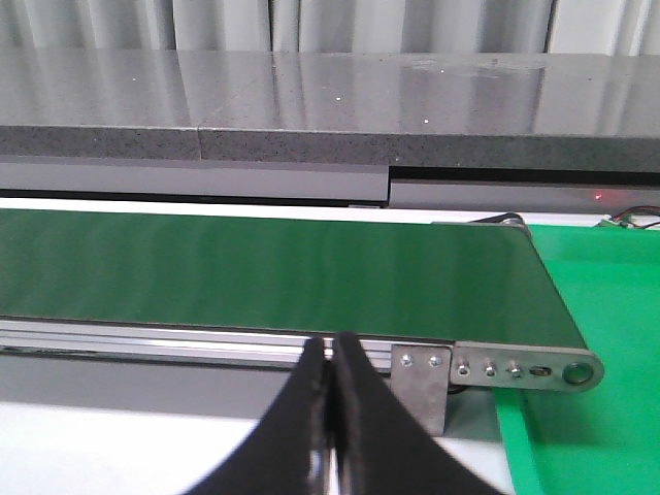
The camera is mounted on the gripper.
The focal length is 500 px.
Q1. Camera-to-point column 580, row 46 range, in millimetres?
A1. ~1070mm.

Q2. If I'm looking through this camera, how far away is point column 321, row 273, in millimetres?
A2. ~352mm.

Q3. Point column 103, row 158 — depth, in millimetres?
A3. ~613mm.

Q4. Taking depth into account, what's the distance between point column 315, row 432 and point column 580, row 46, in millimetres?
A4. ~1201mm.

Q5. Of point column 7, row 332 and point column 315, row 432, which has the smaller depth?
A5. Point column 315, row 432.

